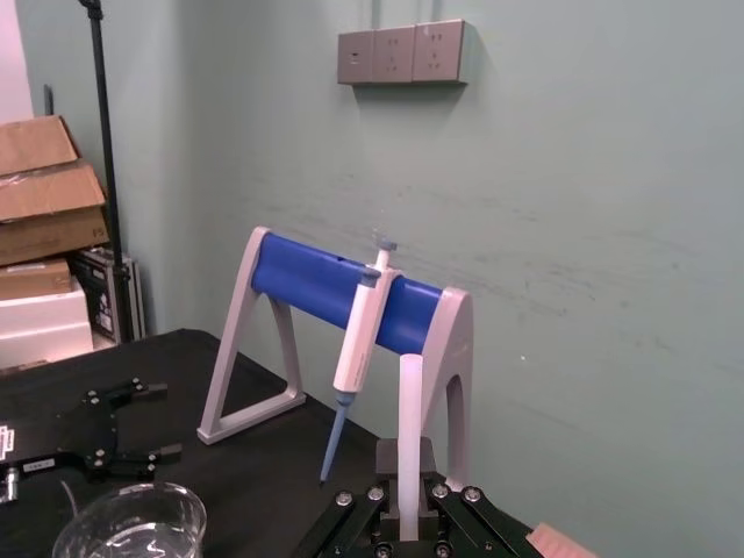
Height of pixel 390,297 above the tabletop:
24.7 cm
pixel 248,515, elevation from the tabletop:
0.0 cm
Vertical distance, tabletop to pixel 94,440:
11.6 cm
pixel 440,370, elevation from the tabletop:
20.5 cm
